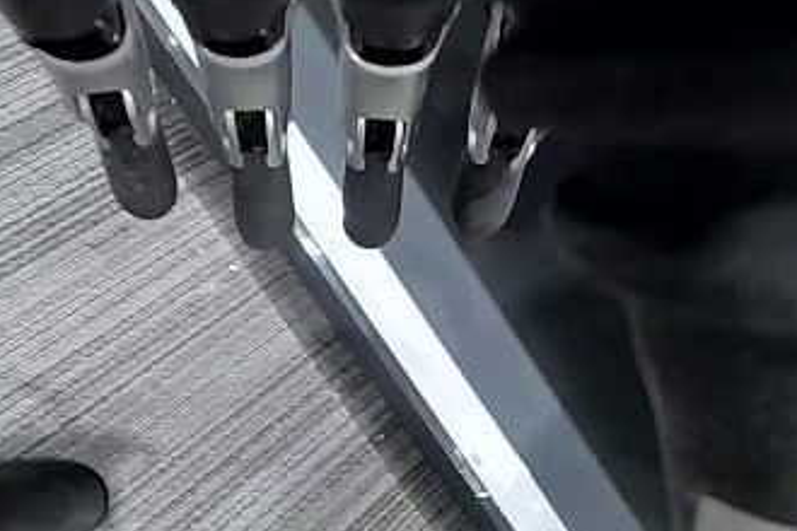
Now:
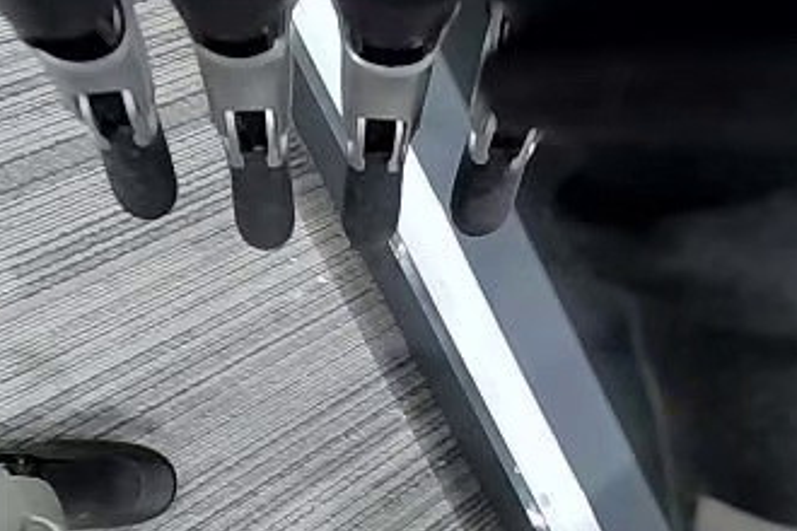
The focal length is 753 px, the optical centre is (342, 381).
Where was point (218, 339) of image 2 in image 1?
[133, 341]
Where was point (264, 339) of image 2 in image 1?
[182, 335]
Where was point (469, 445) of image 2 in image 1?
[404, 415]
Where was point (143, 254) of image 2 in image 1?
[43, 264]
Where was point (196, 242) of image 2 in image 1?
[97, 245]
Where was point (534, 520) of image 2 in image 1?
[470, 481]
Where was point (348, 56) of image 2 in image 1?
on the gripper
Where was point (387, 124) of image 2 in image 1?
on the gripper
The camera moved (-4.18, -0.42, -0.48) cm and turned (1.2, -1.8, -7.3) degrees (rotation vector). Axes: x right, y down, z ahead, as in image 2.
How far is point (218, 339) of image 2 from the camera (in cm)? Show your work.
In image 1: (133, 341)
Lens distortion: small
With the camera's turn undone = (133, 341) rotated by (-1.2, 1.8, 7.3) degrees = (164, 333)
Disparity in x = 164 − 218 = -54 px
Pixels from centre = 164 − 342 = -178 px
Depth = (focal length × move right − pixels from centre × move ahead) / disparity = (753 × (-4.18) − (-178) × (-0.48)) / (-54) = (-3147.54 − 85.44) / (-54) = -3232.98 / (-54) = 59.9 cm
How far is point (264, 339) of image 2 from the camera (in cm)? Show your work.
In image 1: (182, 335)
Lens distortion: small
With the camera's turn undone = (182, 335) rotated by (-1.2, 1.8, 7.3) degrees = (213, 333)
Disparity in x = 213 − 264 = -51 px
Pixels from centre = 213 − 342 = -129 px
Depth = (focal length × move right − pixels from centre × move ahead) / disparity = (753 × (-4.18) − (-129) × (-0.48)) / (-51) = (-3147.54 − 61.92) / (-51) = -3209.46 / (-51) = 62.9 cm
